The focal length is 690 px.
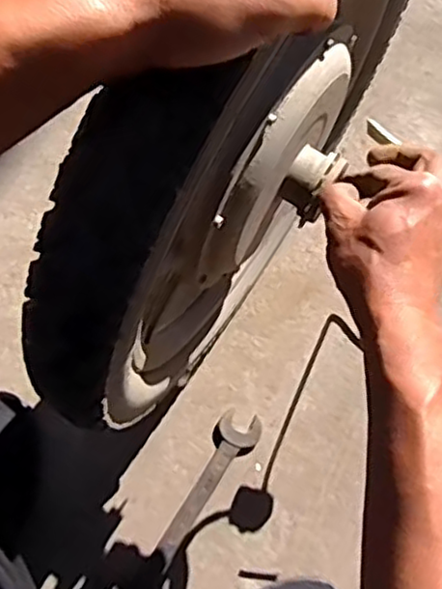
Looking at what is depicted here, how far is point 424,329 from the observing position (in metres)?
0.415

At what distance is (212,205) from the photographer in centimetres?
42.6

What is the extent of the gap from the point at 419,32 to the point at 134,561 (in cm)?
66.5

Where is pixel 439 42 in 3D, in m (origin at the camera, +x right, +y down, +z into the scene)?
(0.266, -0.306, 0.806)

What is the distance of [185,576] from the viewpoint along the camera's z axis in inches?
27.27

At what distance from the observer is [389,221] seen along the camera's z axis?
421 millimetres

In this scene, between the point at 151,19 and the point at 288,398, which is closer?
the point at 151,19

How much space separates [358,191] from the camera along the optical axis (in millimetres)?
475

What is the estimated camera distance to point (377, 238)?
0.421m

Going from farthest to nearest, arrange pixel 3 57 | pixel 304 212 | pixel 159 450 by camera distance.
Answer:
pixel 159 450
pixel 304 212
pixel 3 57

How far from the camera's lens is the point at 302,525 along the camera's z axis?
715mm

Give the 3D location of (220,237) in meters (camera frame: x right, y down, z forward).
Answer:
(0.000, -0.039, 0.458)

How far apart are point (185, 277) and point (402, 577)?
0.218 metres

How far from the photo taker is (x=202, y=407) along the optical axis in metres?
0.718

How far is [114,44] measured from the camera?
0.797 ft

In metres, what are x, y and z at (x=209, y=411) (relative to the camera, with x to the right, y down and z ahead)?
(-0.011, 0.117, 0.718)

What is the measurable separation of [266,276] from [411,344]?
1.146 ft

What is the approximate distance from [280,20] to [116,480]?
1.748ft

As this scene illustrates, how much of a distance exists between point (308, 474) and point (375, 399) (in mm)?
331

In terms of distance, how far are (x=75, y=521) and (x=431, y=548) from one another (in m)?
0.411

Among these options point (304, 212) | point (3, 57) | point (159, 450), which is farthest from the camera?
point (159, 450)

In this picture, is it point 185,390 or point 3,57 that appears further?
point 185,390
